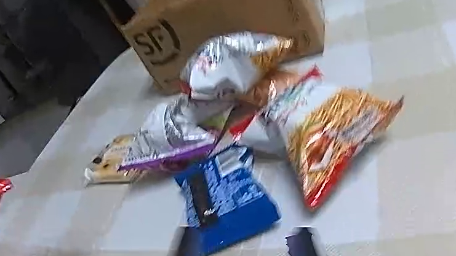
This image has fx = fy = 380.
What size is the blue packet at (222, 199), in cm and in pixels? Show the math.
Real size ≈ 5.5 cm
Edges: (186, 216), (258, 183)
Size in pixels = sqrt((258 - 186)^2 + (216 - 183)^2) = 79 px
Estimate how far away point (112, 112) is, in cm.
52.9
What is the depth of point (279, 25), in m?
0.36
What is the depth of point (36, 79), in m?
2.25
